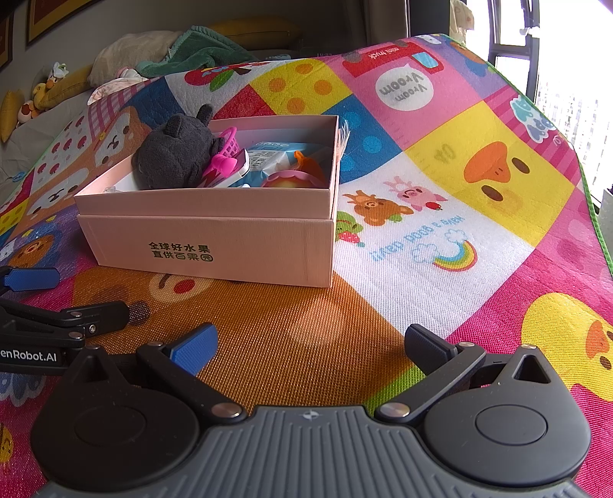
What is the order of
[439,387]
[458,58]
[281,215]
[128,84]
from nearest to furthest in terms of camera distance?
[439,387]
[281,215]
[458,58]
[128,84]

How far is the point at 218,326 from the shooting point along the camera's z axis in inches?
6.29

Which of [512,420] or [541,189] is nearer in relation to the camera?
[512,420]

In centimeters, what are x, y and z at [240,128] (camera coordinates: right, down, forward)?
(-7.9, -14.5, 28.7)

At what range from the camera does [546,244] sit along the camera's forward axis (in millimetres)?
226

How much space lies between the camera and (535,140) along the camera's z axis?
0.312 meters

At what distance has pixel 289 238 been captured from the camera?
0.163 meters

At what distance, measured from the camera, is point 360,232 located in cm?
23.8

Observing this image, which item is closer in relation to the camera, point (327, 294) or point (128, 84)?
point (327, 294)

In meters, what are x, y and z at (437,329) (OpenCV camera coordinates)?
(0.076, 0.042, 0.157)

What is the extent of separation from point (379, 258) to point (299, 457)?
18.1cm

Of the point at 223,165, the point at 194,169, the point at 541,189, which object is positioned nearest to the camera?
the point at 223,165

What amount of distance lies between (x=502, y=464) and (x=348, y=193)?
284mm

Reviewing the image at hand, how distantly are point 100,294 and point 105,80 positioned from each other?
105.7cm

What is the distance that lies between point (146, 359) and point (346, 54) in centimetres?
41.7

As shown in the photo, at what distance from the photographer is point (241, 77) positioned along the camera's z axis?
331 mm

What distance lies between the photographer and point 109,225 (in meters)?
0.170

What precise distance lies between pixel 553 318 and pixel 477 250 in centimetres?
9.2

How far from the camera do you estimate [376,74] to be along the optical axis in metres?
0.324

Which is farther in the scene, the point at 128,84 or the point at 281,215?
the point at 128,84

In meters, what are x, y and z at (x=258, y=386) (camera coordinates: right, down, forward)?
(-0.026, 0.064, 0.132)

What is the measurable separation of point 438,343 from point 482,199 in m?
0.261

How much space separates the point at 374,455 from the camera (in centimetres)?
4.1
